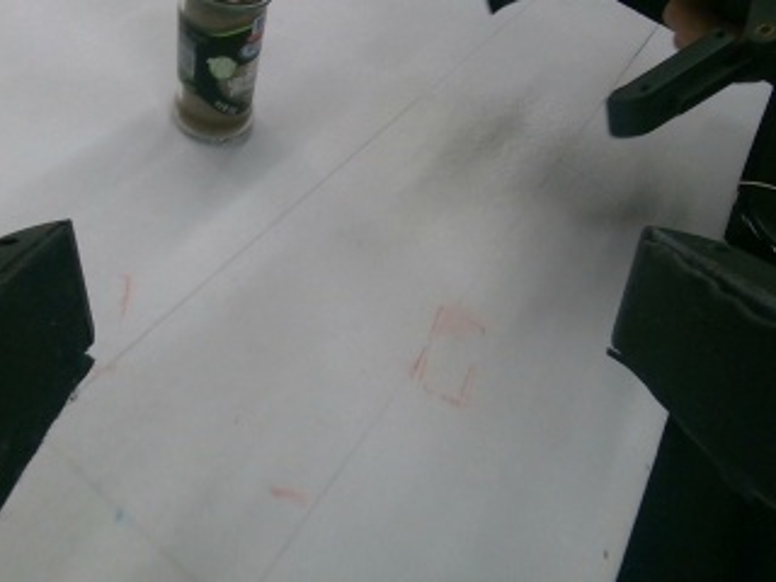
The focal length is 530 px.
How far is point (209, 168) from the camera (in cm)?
26.0
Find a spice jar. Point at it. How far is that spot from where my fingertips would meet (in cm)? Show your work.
Where the fingertips would meet: at (343, 268), depth ≈ 10.8 cm
Spice jar: at (219, 112), depth ≈ 25.2 cm
Ahead = object depth - fingertip depth = 25.2 - 10.8 = 14.4 cm
Right of the fingertips ≈ -5.3 cm
Down from the fingertips ≈ -8.1 cm
Total distance = √(ahead² + right² + down²) = √(14.4² + (-5.3)² + (-8.1)²) = 17.4 cm
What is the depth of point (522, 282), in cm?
26.9
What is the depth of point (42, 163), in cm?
23.9
